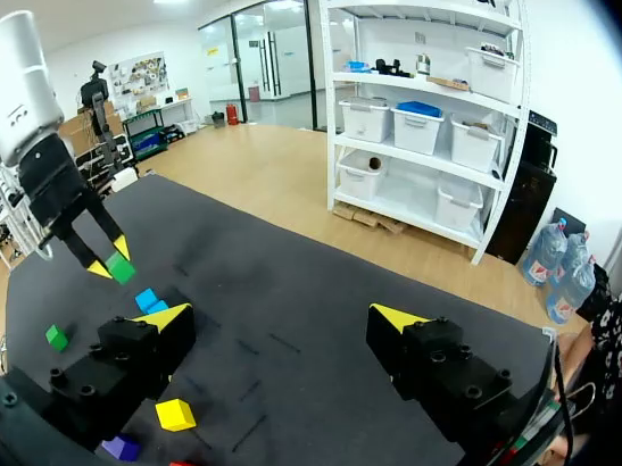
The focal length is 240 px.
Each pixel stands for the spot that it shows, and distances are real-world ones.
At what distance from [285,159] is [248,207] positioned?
0.911m

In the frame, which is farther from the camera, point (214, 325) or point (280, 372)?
point (214, 325)

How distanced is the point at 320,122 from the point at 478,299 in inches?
117.58

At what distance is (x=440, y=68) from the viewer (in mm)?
1124

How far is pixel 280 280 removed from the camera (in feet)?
1.163

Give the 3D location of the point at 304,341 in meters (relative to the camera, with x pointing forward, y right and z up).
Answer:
(0.276, -0.006, -0.134)

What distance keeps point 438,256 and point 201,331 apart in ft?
4.648

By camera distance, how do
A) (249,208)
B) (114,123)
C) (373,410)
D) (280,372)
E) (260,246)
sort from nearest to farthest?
(373,410), (280,372), (260,246), (249,208), (114,123)

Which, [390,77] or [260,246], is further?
[390,77]

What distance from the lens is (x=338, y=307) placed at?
0.315 meters

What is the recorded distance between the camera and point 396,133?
1178 mm

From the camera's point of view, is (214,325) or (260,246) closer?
(214,325)

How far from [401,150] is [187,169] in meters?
2.278

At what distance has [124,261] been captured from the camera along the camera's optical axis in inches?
9.57

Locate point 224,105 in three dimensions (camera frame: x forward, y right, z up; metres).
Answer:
(3.750, -1.544, 2.348)

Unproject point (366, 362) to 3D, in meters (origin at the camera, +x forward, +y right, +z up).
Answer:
(0.251, 0.069, -0.153)

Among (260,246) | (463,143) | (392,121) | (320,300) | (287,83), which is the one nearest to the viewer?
(320,300)

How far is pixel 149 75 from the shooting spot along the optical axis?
2.528 metres

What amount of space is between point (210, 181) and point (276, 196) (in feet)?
2.498

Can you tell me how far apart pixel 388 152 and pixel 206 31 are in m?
4.148

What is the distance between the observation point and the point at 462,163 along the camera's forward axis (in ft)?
3.475

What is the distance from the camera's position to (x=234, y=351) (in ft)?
0.859

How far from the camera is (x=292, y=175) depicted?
2180 mm
